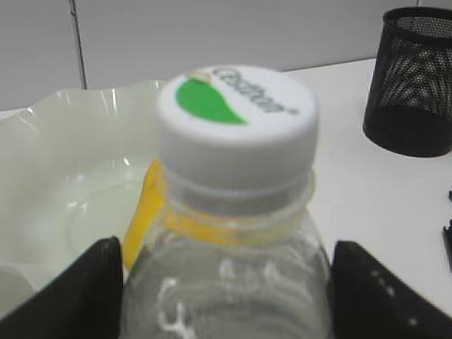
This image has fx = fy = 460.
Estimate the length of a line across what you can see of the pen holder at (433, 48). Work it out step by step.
True span ≈ 12.9 cm
Opposite edges: (413, 155), (441, 9)
Span in the image = sqrt((441 - 413)^2 + (155 - 9)^2) = 149 px
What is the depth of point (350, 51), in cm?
55.9
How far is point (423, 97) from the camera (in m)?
0.359
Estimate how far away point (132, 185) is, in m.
0.347
